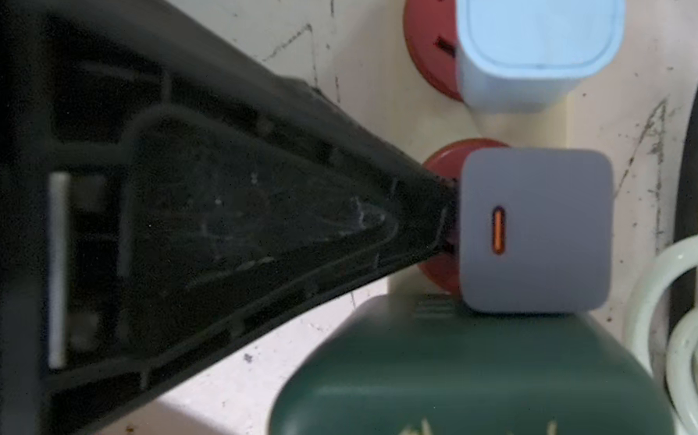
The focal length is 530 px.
Prompt: Tell me: pixel 690,173 or pixel 282,306, which is nearer the camera?
Response: Pixel 282,306 is nearer the lens.

Prompt: Now determine: pixel 683,218 or pixel 451,211, which is farther from the camera?
Response: Probably pixel 683,218.

Prompt: Find the distance between pixel 245,343 and the camera.
Response: Pixel 245,343 sits about 10.4 cm away.

